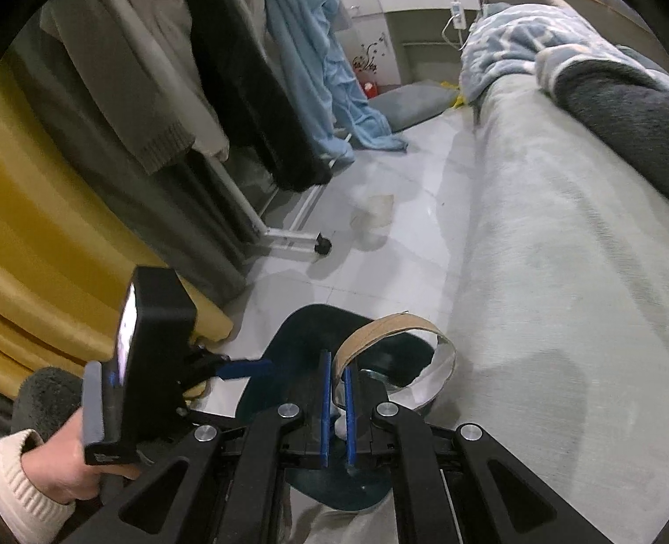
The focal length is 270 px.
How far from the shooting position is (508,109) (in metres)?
0.285

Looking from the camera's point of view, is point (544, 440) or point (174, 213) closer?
point (544, 440)

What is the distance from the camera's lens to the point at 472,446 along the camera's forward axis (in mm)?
54

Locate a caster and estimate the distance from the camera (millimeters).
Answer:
[322,245], 753 millimeters

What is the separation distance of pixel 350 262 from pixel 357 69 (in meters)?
1.184

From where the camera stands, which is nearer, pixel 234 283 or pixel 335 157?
pixel 234 283

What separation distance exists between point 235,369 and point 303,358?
0.662 feet

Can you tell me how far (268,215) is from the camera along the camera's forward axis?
969 millimetres

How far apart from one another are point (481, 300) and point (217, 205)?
0.746 m

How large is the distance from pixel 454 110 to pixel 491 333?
130.8 cm

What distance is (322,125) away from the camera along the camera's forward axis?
887mm

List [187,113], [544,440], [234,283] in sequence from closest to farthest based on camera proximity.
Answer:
[544,440]
[187,113]
[234,283]

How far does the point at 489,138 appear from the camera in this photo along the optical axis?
1.122ft

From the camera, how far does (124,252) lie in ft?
1.388

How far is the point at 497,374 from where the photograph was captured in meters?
0.132

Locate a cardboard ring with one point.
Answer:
[394, 325]

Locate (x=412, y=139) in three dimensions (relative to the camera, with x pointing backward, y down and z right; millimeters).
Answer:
(-992, -550, 319)

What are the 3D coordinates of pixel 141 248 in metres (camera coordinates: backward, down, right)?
(-0.476, -0.056, -0.417)

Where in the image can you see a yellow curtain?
[37,236]

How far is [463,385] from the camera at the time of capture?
157mm
